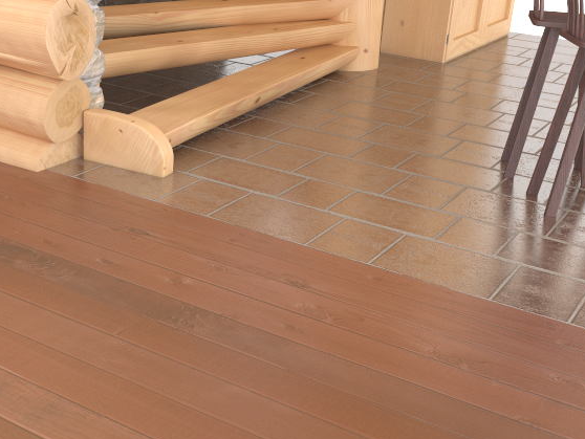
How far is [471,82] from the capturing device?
7.30m

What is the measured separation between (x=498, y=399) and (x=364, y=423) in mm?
487

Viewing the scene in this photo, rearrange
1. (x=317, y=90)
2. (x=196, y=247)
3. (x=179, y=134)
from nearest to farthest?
(x=196, y=247) < (x=179, y=134) < (x=317, y=90)

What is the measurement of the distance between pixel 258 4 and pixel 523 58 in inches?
111

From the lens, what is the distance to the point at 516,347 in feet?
11.2

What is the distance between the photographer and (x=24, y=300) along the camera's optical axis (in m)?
3.39

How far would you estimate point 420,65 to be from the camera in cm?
775

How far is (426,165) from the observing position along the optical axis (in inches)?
208

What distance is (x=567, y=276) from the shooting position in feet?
13.2

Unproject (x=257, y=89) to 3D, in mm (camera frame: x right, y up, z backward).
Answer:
(-220, 814, -5810)

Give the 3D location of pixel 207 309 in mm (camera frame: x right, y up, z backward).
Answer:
(-318, -336, -3455)

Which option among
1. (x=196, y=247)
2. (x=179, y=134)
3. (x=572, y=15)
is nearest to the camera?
(x=196, y=247)

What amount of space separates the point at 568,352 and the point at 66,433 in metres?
1.79

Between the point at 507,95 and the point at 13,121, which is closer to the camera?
the point at 13,121

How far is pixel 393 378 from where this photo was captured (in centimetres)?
313

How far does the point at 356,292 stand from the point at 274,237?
1.95 feet

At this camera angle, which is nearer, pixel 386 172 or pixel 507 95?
pixel 386 172

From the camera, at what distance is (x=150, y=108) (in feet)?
17.2

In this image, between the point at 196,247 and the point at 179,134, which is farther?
the point at 179,134

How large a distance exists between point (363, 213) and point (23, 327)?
6.16ft

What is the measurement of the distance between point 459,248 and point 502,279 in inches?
12.3

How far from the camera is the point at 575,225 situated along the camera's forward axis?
4590 mm

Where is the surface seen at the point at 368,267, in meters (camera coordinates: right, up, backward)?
(0.31, -0.20, -3.93)
